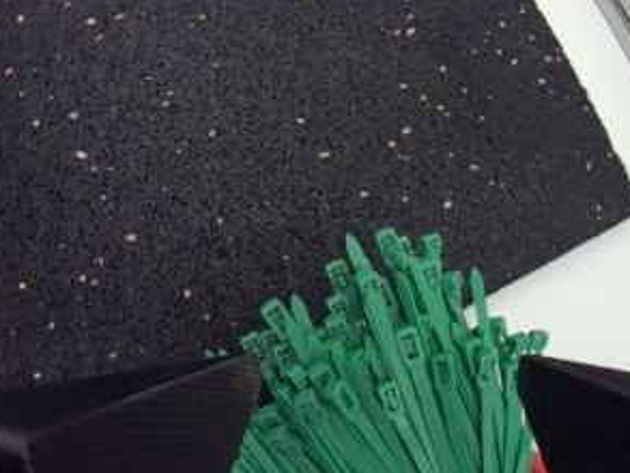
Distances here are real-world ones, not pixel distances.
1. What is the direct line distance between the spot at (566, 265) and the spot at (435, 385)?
17.0 centimetres
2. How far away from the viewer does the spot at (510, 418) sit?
18.1 centimetres
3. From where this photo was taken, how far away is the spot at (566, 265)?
29.0 centimetres
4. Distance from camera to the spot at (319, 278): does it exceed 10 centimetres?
Yes
